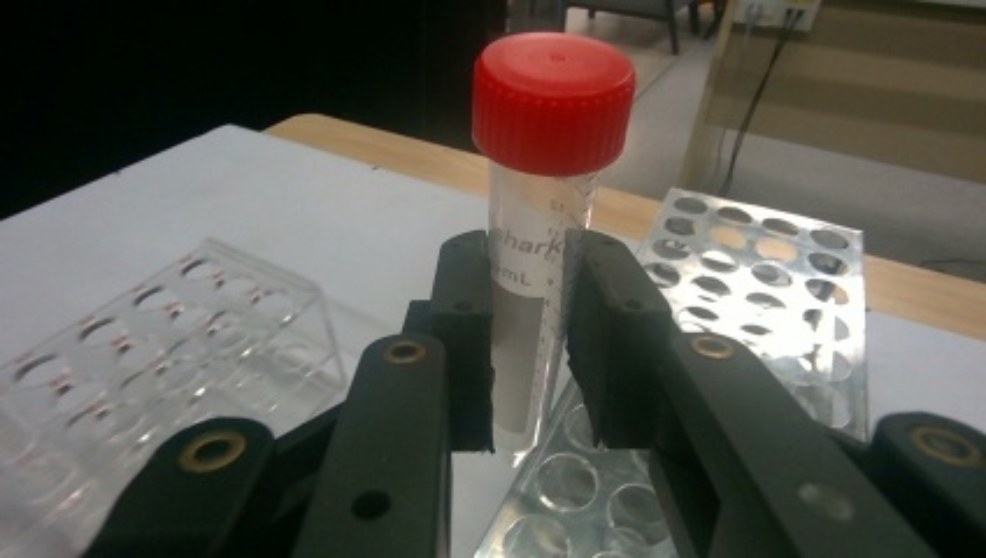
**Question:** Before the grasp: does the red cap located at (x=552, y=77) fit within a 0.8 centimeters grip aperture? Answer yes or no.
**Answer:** no

